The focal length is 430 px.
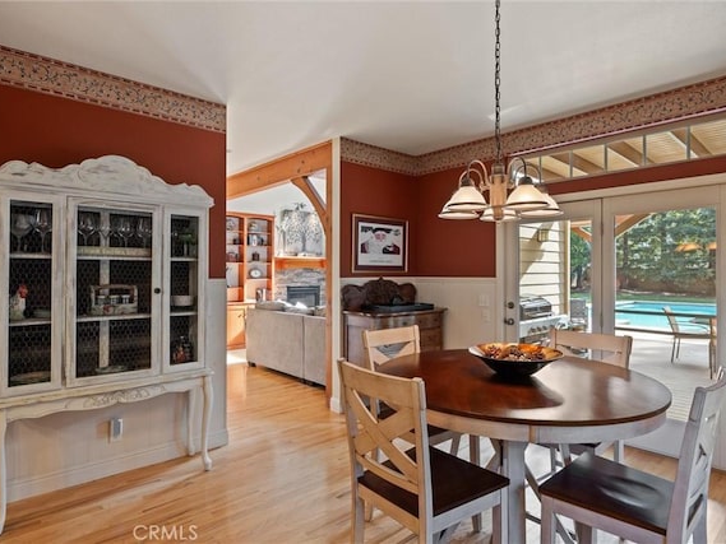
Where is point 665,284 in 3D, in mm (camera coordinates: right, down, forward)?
(2203, 93, 3103)

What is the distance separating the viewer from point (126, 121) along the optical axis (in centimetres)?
294

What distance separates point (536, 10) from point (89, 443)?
3.60m

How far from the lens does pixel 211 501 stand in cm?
251

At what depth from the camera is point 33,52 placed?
102 inches

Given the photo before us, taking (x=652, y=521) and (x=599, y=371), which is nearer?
(x=652, y=521)

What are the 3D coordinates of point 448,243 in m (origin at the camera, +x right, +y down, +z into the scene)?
(0.90, -0.30, 4.51)

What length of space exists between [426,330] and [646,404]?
2780mm

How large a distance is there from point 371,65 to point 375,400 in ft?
6.76

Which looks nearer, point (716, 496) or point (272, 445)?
point (716, 496)

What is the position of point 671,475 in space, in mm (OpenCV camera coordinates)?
(2025, 1339, 2793)

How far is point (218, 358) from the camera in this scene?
3338 mm

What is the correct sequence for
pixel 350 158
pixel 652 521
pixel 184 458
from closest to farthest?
pixel 652 521 < pixel 184 458 < pixel 350 158

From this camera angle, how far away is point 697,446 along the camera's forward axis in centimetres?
136

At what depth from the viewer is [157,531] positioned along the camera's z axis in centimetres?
222

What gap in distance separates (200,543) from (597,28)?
333 cm

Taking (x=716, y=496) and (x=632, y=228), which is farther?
(x=632, y=228)

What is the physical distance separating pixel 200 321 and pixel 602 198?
3.18m

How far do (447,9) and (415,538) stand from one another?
260 cm

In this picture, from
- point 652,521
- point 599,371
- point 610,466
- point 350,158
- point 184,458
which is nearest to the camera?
point 652,521

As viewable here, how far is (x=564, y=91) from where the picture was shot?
305 cm

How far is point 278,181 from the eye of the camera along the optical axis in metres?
5.00

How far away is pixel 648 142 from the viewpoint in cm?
318
